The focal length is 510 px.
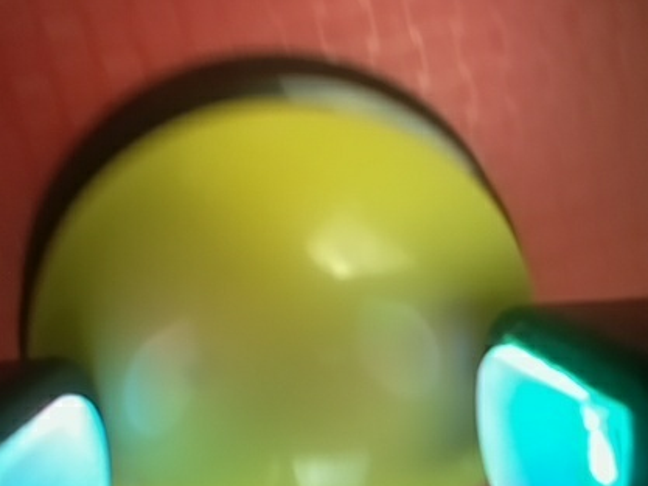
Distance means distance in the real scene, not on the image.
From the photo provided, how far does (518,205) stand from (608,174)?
22 millimetres

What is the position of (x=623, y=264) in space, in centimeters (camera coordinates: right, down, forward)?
(6.6, 0.5, 11.3)

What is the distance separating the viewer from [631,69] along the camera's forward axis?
0.10m

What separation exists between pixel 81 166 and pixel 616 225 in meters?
0.11

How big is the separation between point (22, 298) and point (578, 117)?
11.2 cm

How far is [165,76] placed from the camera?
8.4 cm

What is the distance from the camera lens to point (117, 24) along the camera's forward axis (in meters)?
0.08

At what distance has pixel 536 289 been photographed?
0.11m

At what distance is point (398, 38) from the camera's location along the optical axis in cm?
9.1

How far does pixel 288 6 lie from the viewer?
8.6 centimetres

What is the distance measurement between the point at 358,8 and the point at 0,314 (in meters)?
0.08

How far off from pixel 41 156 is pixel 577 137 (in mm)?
102

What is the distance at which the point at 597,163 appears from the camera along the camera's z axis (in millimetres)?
106

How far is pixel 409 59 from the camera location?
9.3 centimetres

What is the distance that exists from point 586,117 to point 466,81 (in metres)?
0.03

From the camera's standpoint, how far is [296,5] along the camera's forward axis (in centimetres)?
8.6

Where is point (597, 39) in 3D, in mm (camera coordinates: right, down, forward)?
(55, -40, 100)

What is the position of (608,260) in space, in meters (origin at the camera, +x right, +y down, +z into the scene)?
(0.061, 0.004, 0.111)
